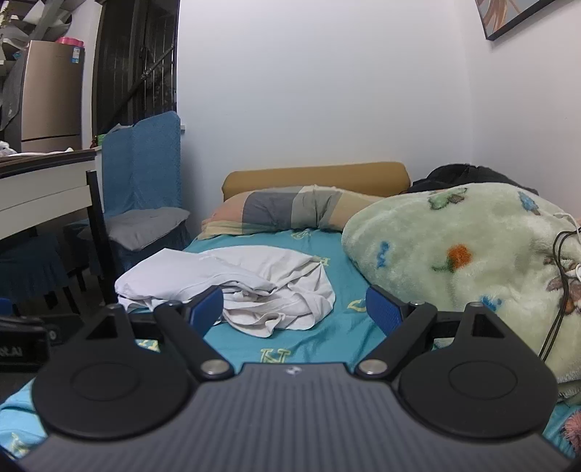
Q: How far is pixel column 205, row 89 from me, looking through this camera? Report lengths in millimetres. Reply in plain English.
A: The camera is separated from pixel column 205, row 89 by 1239 mm.
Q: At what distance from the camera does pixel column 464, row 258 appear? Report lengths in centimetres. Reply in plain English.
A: The estimated depth of pixel column 464, row 258 from the camera is 32.1 cm.
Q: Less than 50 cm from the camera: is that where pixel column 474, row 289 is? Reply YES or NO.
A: YES.
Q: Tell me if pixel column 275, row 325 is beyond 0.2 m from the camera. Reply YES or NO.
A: YES.
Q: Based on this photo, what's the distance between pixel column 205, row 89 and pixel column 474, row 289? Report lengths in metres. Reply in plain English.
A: In the real scene, pixel column 205, row 89 and pixel column 474, row 289 are separated by 1.431 m, point to point.
